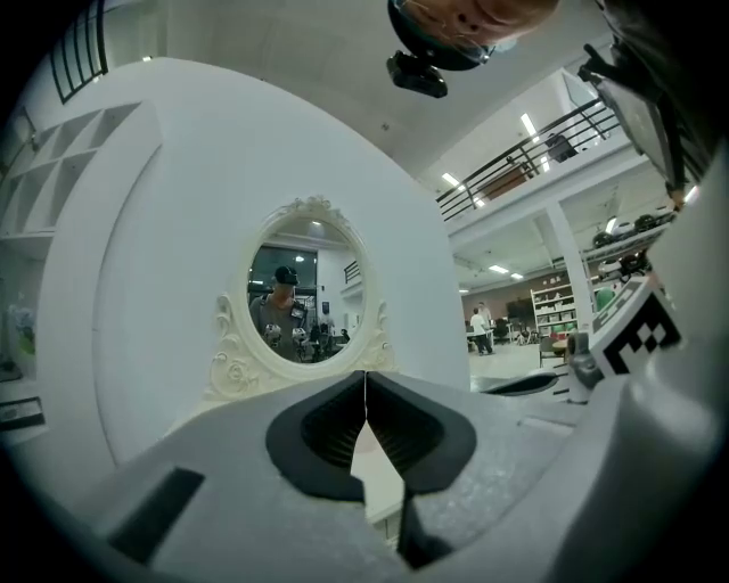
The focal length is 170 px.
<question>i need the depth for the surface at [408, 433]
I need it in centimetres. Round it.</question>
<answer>7 centimetres</answer>
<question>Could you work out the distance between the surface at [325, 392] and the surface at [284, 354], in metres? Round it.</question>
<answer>0.54 metres</answer>
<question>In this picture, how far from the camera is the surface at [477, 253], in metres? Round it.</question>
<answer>3.91 metres</answer>
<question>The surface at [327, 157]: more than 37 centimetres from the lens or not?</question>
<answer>yes</answer>
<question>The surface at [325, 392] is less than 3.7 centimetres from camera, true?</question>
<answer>no</answer>
